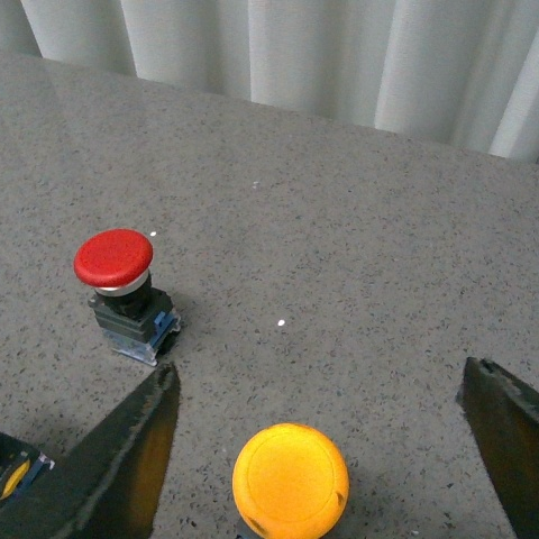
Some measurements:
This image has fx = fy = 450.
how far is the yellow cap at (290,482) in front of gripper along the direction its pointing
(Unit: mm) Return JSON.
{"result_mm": 16}

